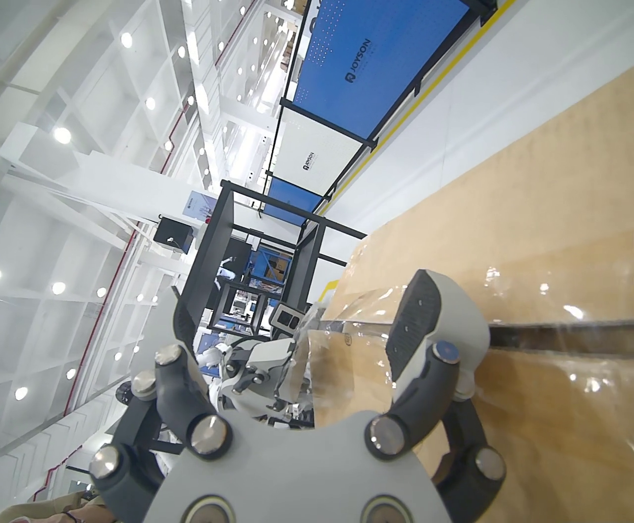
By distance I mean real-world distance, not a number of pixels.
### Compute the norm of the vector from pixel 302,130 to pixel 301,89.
~41.8 cm

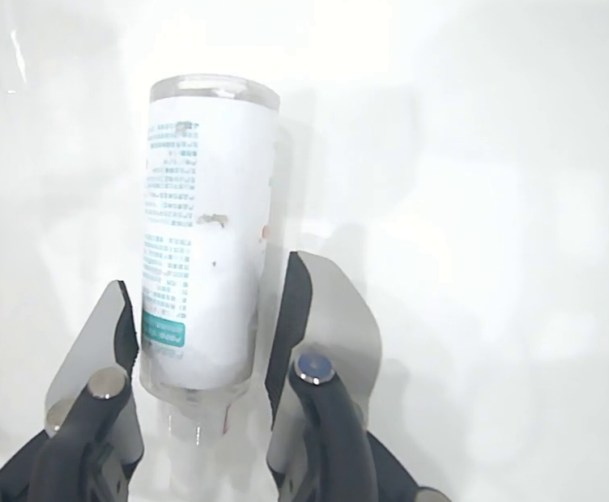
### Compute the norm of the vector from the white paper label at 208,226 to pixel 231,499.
~12.9 cm

